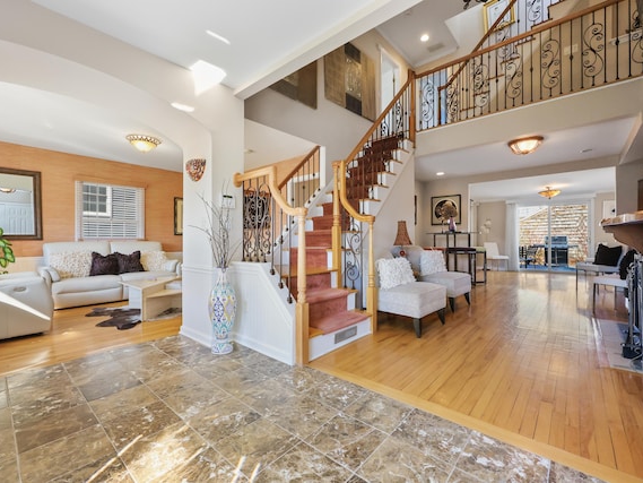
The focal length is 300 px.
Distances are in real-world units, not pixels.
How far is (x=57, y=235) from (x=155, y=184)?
1.96m

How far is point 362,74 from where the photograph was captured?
18.3ft

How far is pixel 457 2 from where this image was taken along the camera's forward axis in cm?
535

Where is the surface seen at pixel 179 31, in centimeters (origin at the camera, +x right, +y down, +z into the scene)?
(-109, -160, 225)

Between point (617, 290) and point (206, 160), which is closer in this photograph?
point (206, 160)

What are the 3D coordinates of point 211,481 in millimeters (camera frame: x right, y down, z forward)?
(-478, 1043, 1288)

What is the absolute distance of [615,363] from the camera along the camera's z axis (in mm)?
2448

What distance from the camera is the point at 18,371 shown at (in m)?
2.41

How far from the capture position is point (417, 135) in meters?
5.14

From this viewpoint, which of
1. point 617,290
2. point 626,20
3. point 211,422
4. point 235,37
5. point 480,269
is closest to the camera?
point 211,422

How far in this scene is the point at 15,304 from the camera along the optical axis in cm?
316

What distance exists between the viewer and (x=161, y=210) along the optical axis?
6.52m

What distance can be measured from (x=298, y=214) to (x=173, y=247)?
5.27 metres

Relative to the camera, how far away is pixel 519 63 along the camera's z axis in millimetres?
5814

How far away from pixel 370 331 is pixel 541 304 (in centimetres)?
315

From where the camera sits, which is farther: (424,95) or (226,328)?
(424,95)

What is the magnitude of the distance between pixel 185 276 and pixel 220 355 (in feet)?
3.50

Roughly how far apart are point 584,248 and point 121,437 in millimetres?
11689

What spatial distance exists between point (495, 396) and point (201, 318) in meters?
2.68

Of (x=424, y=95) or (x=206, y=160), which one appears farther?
(x=424, y=95)

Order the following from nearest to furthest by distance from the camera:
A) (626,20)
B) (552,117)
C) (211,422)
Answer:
(211,422) → (552,117) → (626,20)

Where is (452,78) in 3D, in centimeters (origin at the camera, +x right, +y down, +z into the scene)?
(235, -292, 531)

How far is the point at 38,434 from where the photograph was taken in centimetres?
160
